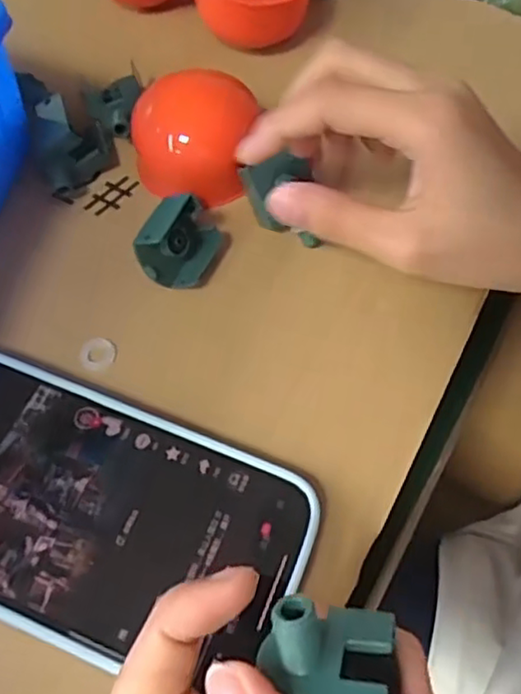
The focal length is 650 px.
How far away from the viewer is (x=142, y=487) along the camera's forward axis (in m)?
0.225

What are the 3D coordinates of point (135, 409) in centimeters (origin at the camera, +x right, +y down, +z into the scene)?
(-4.4, 2.2, 23.7)

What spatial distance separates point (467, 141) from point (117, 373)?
155 mm

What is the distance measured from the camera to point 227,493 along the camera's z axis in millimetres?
224

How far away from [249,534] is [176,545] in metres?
0.024

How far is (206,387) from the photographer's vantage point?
0.256 meters

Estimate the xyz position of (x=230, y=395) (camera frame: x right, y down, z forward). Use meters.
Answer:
(-0.011, 0.018, 0.254)

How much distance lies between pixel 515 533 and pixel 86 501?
309 mm

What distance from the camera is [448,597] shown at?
0.369 m

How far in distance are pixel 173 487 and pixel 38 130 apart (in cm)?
17.9

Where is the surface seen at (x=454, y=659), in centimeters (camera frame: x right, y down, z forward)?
(10.0, 16.0, 34.5)

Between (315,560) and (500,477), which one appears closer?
(315,560)

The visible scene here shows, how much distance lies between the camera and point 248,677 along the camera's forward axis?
13.6cm

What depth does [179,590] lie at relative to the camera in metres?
0.151

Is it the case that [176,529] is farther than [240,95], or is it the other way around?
[240,95]

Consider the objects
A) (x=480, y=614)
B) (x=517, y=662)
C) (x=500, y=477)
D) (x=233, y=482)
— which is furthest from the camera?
(x=500, y=477)

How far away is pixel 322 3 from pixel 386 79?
0.599 ft

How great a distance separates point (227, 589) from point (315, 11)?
0.339 m

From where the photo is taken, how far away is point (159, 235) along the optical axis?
256 millimetres

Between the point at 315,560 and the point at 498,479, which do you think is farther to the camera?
the point at 498,479

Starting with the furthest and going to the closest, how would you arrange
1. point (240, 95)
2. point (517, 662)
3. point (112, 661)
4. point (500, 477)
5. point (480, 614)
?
1. point (500, 477)
2. point (480, 614)
3. point (517, 662)
4. point (240, 95)
5. point (112, 661)

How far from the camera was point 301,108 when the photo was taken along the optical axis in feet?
0.711

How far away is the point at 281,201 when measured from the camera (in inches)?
9.38
